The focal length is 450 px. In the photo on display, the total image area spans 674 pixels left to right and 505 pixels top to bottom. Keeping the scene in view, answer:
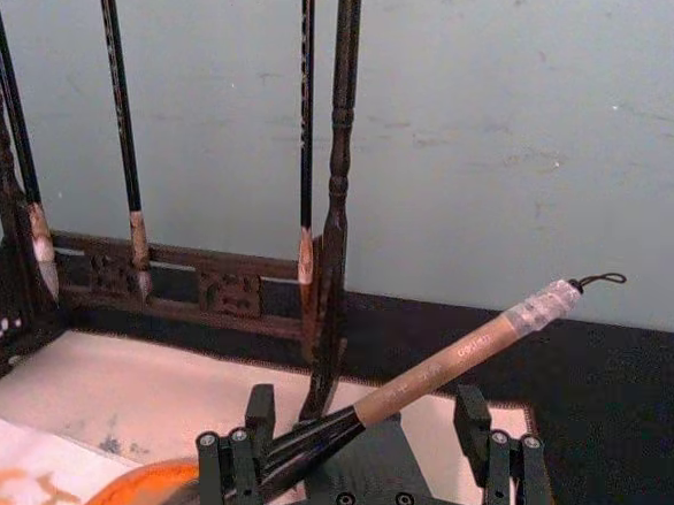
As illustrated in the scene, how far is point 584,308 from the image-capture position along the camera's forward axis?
45.8cm

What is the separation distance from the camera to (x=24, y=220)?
34.7 cm

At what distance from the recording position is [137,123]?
496 mm

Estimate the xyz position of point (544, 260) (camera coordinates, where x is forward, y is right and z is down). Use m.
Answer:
(0.447, 0.207, 0.008)

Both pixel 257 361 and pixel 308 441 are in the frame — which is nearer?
pixel 308 441

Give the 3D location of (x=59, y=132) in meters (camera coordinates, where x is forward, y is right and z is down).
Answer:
(0.522, -0.319, -0.138)

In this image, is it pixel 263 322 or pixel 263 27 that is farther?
pixel 263 27

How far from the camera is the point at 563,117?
15.58 inches

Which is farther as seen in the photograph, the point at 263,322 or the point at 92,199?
the point at 92,199

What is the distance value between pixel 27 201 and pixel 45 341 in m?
0.13

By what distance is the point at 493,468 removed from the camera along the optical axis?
128 millimetres

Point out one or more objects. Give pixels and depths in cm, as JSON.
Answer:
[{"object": "brush", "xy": [438, 370], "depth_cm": 20.4}]

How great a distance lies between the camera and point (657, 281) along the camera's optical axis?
43.0 centimetres

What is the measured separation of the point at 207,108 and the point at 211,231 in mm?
137

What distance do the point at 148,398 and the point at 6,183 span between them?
19.2 centimetres

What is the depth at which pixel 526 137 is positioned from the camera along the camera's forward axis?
409 millimetres

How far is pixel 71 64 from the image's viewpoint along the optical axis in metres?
0.49

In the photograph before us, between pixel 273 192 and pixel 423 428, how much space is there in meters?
0.29
